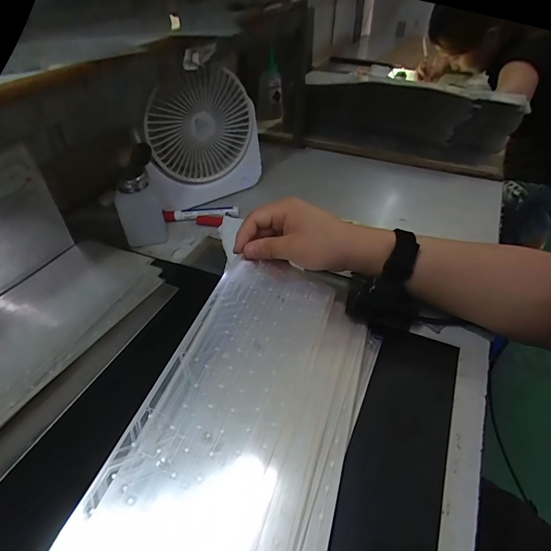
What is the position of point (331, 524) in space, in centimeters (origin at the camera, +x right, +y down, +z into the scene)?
(3.9, 17.4, 25.1)

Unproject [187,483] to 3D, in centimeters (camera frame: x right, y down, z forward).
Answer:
(-6.5, 15.4, 26.5)

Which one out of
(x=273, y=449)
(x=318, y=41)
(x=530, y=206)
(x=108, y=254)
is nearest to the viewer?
(x=273, y=449)

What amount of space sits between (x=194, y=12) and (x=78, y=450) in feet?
2.564

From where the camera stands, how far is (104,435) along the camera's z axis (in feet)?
1.793

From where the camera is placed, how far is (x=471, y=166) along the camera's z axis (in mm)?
693

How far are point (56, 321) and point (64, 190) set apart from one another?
304 mm

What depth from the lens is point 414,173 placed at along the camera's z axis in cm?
66.4

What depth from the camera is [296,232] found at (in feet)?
1.199

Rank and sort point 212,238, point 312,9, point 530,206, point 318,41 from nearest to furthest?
point 212,238, point 530,206, point 312,9, point 318,41

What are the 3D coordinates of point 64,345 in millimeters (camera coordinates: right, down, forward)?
(-210, 70, 357)

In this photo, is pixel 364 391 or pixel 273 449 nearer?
pixel 273 449

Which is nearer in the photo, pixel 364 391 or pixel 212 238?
pixel 364 391

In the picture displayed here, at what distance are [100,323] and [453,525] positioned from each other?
0.360m

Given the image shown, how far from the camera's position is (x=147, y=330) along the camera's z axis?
57.2 centimetres

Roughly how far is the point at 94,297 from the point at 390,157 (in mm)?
637

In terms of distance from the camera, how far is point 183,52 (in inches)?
14.62

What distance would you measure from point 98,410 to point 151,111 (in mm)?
443

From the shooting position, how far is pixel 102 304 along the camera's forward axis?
0.398 metres

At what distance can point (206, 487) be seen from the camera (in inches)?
10.40

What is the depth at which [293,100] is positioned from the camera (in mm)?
708

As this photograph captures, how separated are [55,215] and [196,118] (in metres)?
0.229

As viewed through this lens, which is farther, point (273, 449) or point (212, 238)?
point (212, 238)
